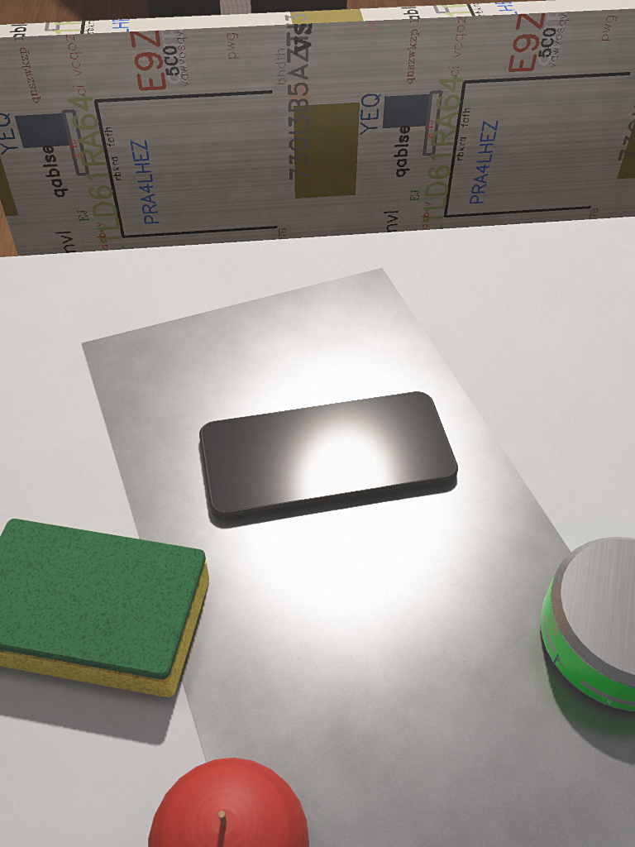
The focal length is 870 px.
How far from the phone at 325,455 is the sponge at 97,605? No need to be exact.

Roughly 163 mm.

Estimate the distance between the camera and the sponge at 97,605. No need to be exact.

Roughly 441 mm.

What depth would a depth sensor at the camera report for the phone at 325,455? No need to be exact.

Roughly 529 mm.

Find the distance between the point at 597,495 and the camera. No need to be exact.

Roughly 522 mm.

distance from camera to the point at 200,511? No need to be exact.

Roughly 512 mm.

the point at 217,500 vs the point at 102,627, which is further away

The point at 217,500.

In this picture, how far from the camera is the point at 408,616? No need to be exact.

Roughly 469 mm.

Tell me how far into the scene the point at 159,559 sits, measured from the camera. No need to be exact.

Roughly 458 mm.

